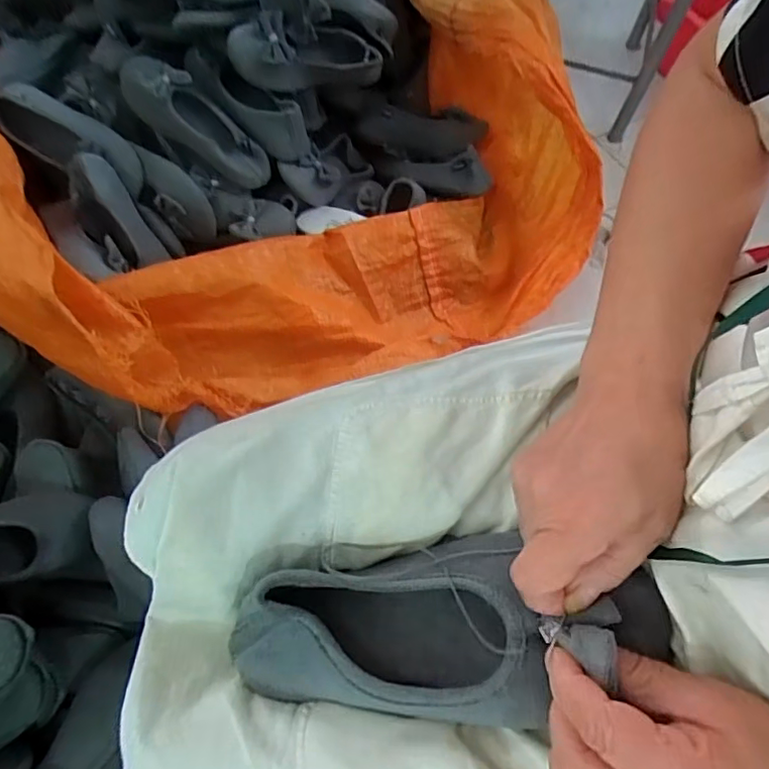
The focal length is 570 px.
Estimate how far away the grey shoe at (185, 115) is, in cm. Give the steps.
Opposite edges: (128, 59), (257, 188)
Real size across the view ≈ 27.0 cm
Size in the image = √((257 − 128)² + (188 − 59)²) = 182 px
Depth = focal length × real size ÷ size in the image = 570 × 27.0 ÷ 182 = 84.6 cm
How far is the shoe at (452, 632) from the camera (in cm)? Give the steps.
Opposite edges: (241, 601), (672, 648)
Real size across the view ≈ 23.7 cm
Size in the image = √((672 − 241)² + (648 − 601)²) = 434 px
Depth = focal length × real size ÷ size in the image = 570 × 23.7 ÷ 434 = 31.1 cm
